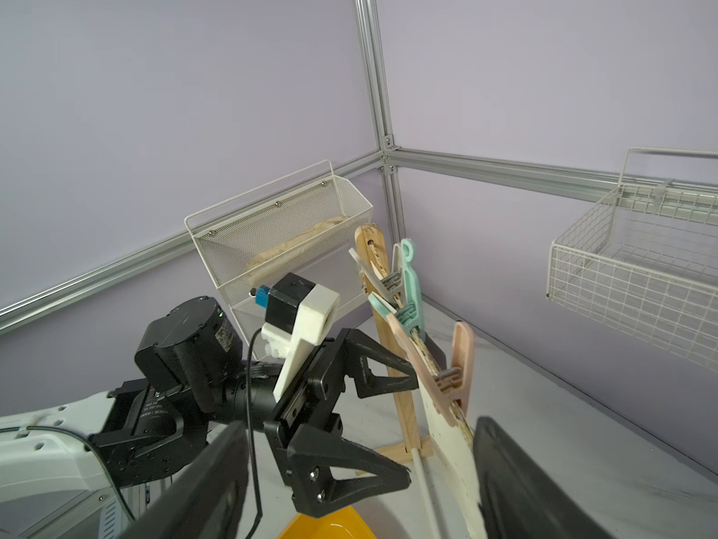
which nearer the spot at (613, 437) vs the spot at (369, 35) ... spot at (613, 437)
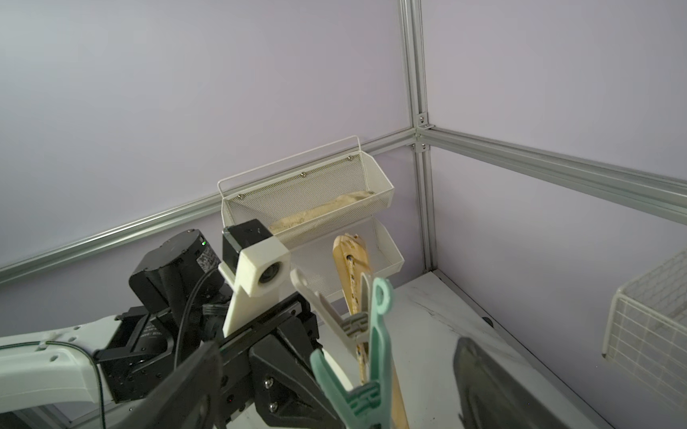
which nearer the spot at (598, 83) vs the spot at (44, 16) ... spot at (598, 83)
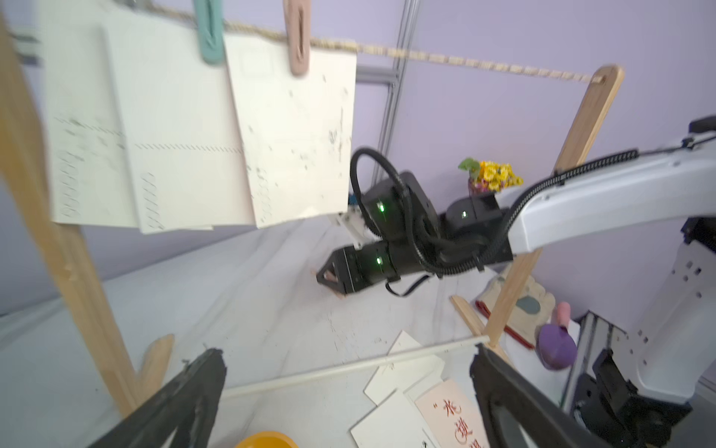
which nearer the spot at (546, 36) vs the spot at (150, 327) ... spot at (150, 327)
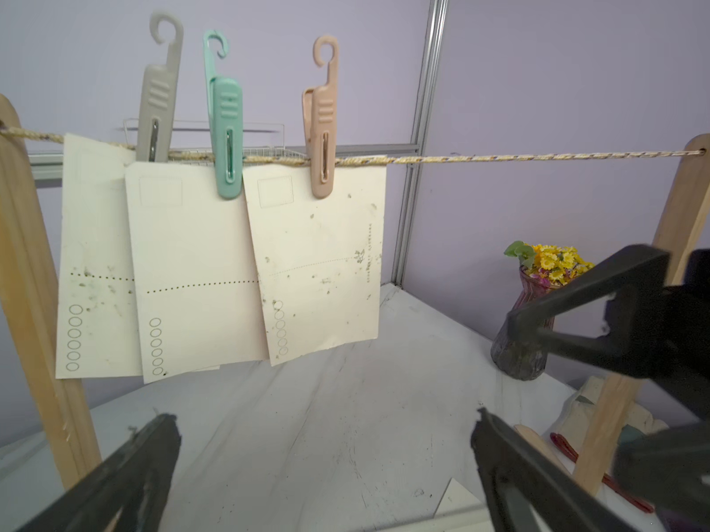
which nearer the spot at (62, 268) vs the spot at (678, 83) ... spot at (62, 268)
